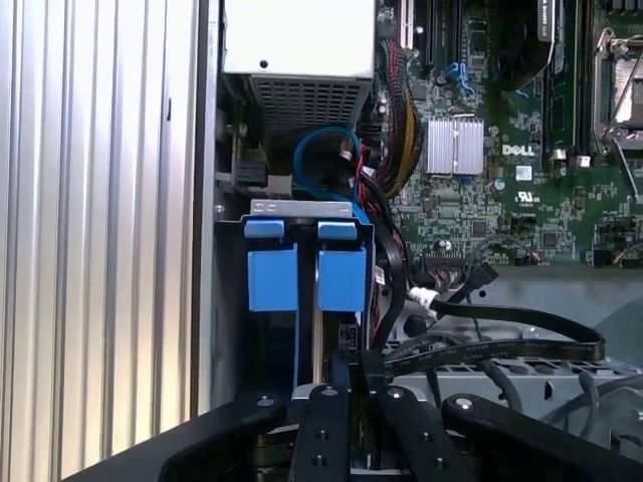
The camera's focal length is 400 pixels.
pixel (364, 92)/pixel (435, 192) closer to camera = pixel (364, 92)
pixel (309, 112) z-depth (m) = 0.205
pixel (610, 343) camera depth (m) = 0.277
estimated depth of pixel (48, 35) (m) = 0.318
pixel (294, 134) z-depth (m) = 0.244
depth to pixel (95, 458) (m) = 0.319
